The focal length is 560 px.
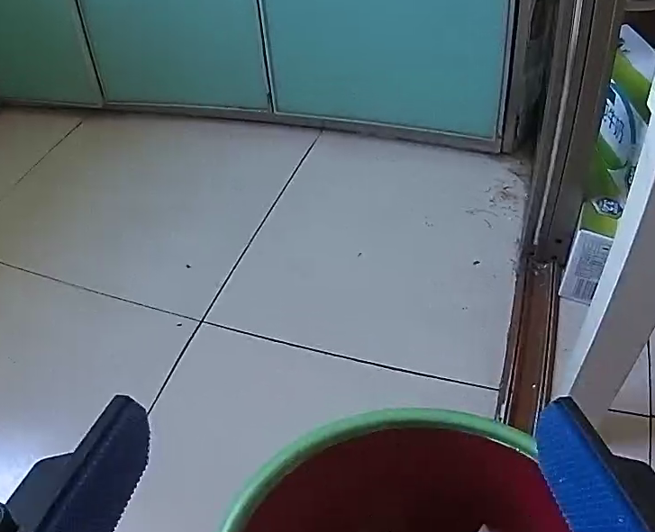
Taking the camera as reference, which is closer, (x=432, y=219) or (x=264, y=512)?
(x=264, y=512)

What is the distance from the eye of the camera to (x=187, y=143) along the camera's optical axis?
1.05m

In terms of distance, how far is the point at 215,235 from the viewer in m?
0.87

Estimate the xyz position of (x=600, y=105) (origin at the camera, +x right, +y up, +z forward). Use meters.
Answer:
(0.320, 0.188, 0.577)

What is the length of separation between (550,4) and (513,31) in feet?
0.26

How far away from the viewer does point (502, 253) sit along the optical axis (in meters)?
0.79

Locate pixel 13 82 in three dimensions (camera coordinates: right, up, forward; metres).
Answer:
(-0.808, 0.465, 1.199)

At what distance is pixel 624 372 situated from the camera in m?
0.45

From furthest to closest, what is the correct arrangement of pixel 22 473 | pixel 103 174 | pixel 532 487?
1. pixel 103 174
2. pixel 22 473
3. pixel 532 487

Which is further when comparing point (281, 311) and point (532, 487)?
point (281, 311)

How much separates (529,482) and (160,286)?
61.3 centimetres

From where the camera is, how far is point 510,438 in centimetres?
32.3

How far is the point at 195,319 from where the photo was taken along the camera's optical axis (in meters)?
0.75

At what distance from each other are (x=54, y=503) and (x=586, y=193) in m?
0.74

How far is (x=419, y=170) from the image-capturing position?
36.76 inches

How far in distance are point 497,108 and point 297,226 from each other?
0.39 m

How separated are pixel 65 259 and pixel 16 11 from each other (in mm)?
652

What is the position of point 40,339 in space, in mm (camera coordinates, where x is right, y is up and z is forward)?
(-426, -110, 739)

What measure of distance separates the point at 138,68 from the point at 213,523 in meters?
0.90

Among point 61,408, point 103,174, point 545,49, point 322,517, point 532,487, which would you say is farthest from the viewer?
point 103,174

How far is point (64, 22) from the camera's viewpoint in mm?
1014

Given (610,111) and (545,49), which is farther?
(545,49)

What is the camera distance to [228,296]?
77.2cm
